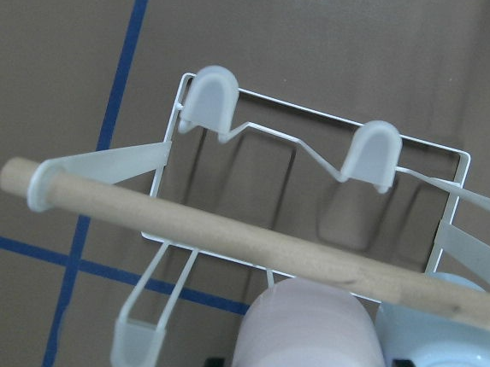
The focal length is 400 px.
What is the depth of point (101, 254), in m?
0.322
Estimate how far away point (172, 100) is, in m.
0.312
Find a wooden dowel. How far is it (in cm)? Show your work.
Location: (175, 222)
Endpoints: (296, 274), (305, 241)
Apparent span = sqrt((305 - 296)**2 + (274 - 241)**2) = 34 px
Actual span ~ 1.2 cm
Distance from the camera = focal length * actual span / apparent span = 400 * 1.2 / 34 = 14.1 cm
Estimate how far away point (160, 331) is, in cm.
16.4
